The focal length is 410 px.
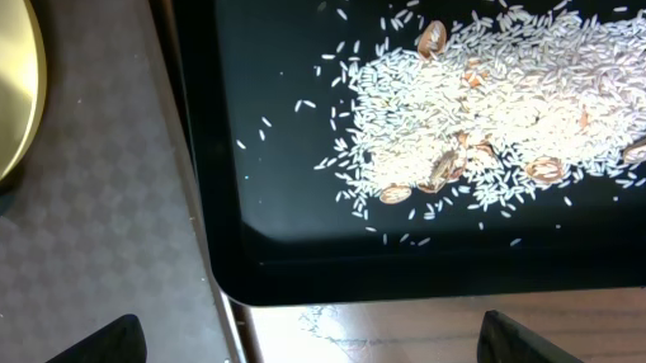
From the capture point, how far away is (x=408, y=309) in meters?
0.260

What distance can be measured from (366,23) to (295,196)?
10.4 centimetres

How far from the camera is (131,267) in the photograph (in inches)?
10.11

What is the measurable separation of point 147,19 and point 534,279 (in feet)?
0.840

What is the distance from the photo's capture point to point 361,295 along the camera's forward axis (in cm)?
22.0

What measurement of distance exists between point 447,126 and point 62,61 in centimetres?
22.4

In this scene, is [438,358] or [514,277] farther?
[438,358]

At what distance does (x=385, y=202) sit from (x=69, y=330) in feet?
0.750

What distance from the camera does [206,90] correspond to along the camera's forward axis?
226 mm

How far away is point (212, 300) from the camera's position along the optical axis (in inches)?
10.19

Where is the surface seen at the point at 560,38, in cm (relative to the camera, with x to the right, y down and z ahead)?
(12.5, -7.5, 22.6)

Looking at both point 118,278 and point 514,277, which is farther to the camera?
point 118,278

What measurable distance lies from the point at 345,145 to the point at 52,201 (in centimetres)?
18.7

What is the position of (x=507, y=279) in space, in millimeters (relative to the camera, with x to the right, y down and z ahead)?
(100, 54, 227)

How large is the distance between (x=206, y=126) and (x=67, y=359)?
169 millimetres

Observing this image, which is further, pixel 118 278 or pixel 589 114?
pixel 118 278

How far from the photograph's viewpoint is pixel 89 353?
0.074 meters

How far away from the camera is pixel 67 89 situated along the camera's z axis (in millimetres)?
237

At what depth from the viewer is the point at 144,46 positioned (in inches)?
9.12

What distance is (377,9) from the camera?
0.225 m

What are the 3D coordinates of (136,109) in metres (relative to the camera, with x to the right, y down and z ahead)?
(-0.110, -0.042, 0.238)
